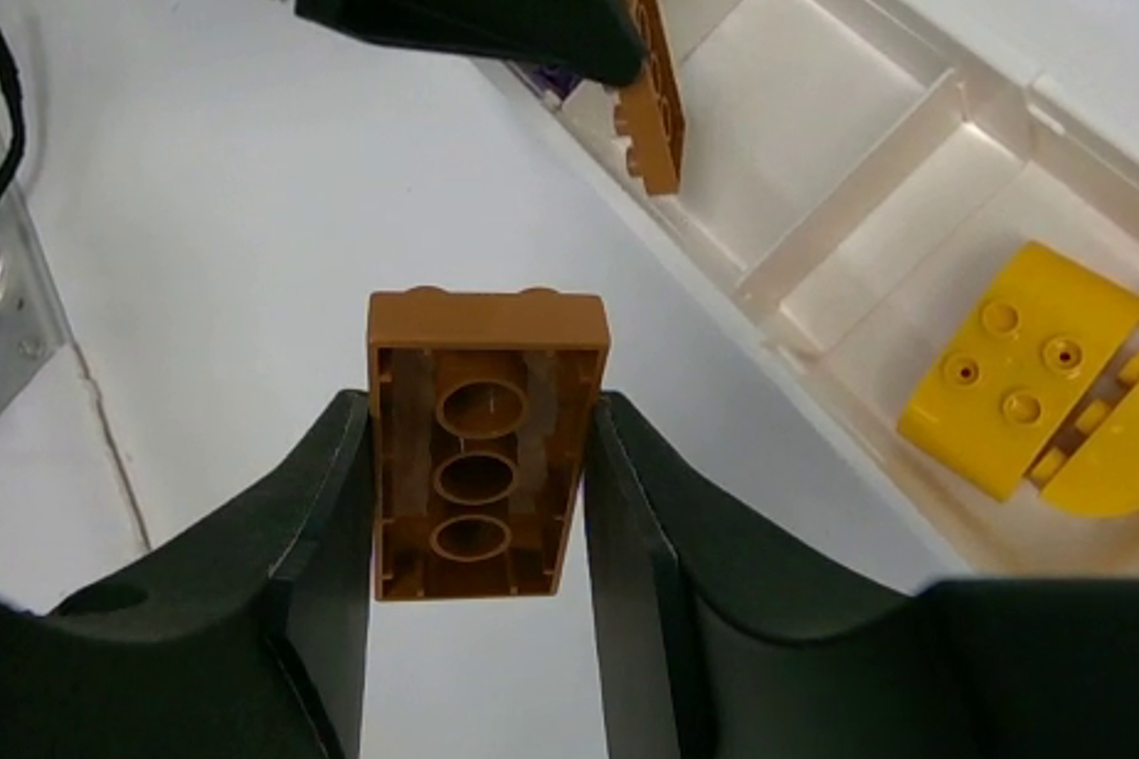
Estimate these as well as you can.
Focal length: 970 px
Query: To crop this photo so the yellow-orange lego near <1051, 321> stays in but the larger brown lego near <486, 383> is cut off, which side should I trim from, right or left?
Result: left
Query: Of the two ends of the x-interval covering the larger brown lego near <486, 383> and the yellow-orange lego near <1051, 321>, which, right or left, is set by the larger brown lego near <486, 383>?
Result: left
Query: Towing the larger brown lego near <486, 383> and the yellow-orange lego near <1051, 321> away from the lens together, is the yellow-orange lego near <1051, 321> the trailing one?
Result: no
